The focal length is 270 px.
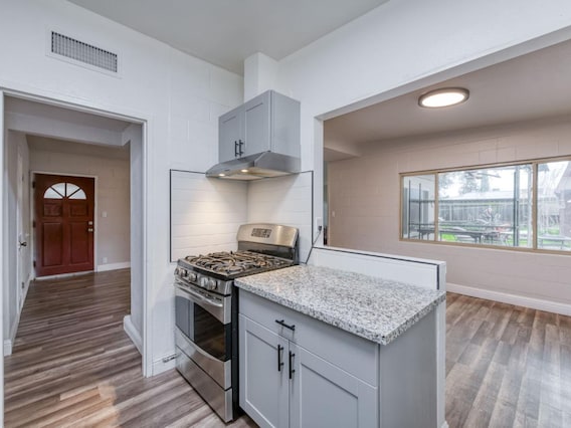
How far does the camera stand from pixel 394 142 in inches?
195

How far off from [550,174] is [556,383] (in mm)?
2852

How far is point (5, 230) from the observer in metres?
2.46

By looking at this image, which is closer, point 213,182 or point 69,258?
point 213,182

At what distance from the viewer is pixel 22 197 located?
4125mm

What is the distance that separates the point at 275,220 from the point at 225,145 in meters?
0.87

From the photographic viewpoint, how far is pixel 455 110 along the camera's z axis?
3.43m

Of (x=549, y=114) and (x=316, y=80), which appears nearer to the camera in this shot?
(x=316, y=80)

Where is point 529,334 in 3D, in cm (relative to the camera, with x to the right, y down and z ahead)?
(265, 131, 294)

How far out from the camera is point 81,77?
6.36 feet

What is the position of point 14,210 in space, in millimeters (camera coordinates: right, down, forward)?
(-3294, -45, 3277)

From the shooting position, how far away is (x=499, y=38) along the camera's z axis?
1.38 metres

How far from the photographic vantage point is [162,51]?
7.60 ft

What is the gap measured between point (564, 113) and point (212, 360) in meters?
4.87

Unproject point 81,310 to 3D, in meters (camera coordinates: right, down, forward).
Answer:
(-2.73, 1.30, 3.61)

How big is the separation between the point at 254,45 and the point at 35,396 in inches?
127

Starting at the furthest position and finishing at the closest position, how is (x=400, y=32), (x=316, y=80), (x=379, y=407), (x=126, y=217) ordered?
(x=126, y=217) > (x=316, y=80) > (x=400, y=32) > (x=379, y=407)

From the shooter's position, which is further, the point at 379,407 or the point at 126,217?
the point at 126,217

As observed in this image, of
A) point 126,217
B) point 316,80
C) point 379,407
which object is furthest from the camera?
point 126,217

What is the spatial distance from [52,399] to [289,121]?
276 centimetres

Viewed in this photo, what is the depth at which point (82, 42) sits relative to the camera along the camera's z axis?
1.94 m

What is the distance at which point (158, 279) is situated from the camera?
7.61 ft

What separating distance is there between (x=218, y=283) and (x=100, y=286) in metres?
4.16
